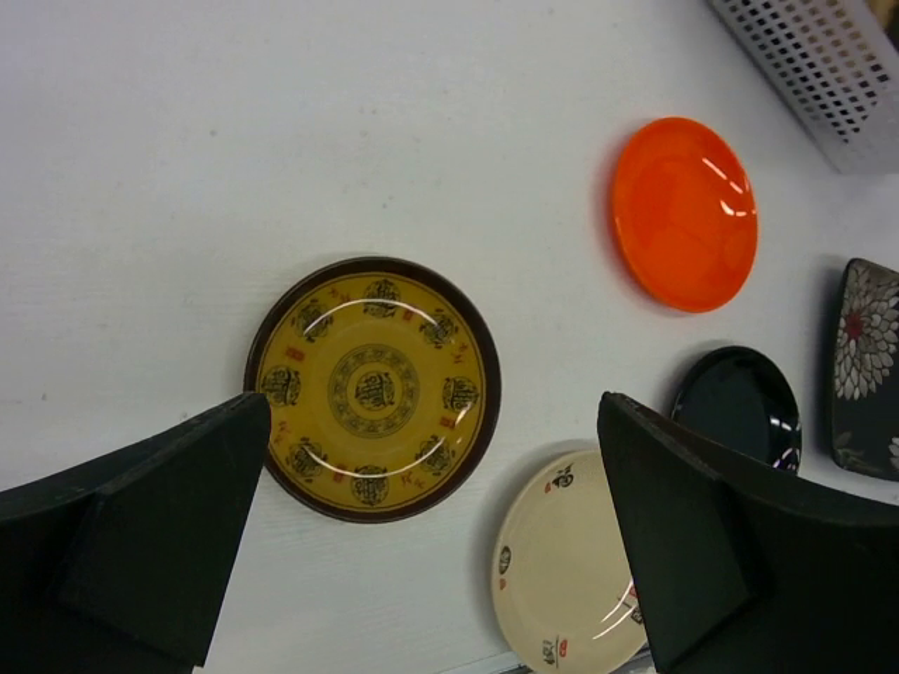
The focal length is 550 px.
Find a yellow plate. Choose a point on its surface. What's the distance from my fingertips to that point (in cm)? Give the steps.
Where the fingertips would meet: pixel (431, 404), depth ≈ 14.9 cm
Yellow plate: pixel (372, 364), depth ≈ 31.6 cm
Forward = object depth - fingertip depth = 31.6 - 14.9 = 16.7 cm
Right of the fingertips ≈ -4.0 cm
Down from the fingertips ≈ -0.5 cm
Distance = sqrt(forward^2 + right^2 + down^2) = sqrt(16.7^2 + (-4.0)^2 + (-0.5)^2) = 17.2 cm
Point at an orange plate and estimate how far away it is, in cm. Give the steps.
Location: (681, 193)
Opposite edges: (684, 118), (684, 309)
Size in the image = 309 - 118 = 191 px
Physical size ≈ 14.7 cm
Distance = focal length * physical size / size in the image = 550 * 14.7 / 191 = 42.3 cm
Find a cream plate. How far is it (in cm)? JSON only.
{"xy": [569, 617], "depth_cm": 36.2}
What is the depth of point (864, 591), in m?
0.06
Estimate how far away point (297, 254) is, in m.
0.30
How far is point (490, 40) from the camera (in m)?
0.36
